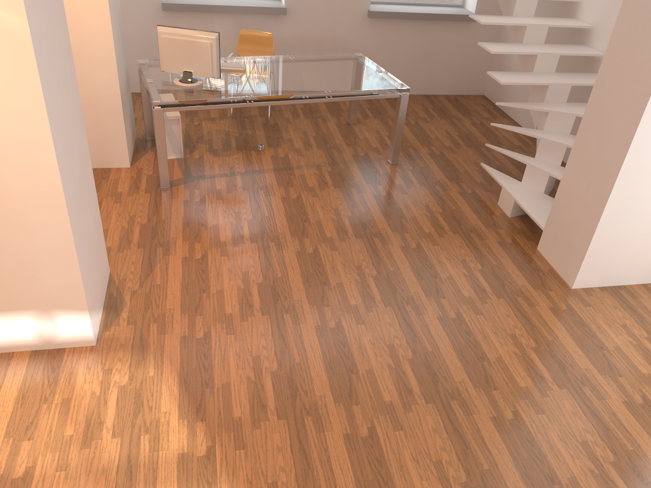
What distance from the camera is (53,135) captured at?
2505 millimetres

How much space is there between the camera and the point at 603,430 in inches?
117

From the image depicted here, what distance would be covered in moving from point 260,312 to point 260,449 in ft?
3.25

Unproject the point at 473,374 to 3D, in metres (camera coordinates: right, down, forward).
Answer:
(0.85, 0.75, 3.23)

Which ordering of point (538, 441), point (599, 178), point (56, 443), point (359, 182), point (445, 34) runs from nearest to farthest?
1. point (56, 443)
2. point (538, 441)
3. point (599, 178)
4. point (359, 182)
5. point (445, 34)

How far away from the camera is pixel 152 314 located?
11.3ft

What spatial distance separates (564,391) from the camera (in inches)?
125

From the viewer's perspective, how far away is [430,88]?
7.19m

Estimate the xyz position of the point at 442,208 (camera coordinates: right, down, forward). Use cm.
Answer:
(100, -30, 480)

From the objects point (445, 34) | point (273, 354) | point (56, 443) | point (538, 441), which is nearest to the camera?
point (56, 443)

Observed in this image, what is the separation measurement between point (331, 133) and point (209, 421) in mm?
3793

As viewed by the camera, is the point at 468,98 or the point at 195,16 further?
the point at 468,98

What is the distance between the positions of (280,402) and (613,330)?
2227mm

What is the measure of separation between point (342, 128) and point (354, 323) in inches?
123

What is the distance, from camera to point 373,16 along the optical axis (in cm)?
647

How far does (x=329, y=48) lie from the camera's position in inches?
262

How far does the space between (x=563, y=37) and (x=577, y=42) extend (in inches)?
10.0

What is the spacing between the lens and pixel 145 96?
526cm

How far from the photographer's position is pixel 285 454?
8.87 feet

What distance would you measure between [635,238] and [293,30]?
434 centimetres

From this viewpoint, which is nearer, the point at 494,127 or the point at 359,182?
the point at 359,182

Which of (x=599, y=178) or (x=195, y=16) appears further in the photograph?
(x=195, y=16)

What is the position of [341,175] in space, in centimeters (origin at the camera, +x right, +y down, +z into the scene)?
(15, -63, 518)
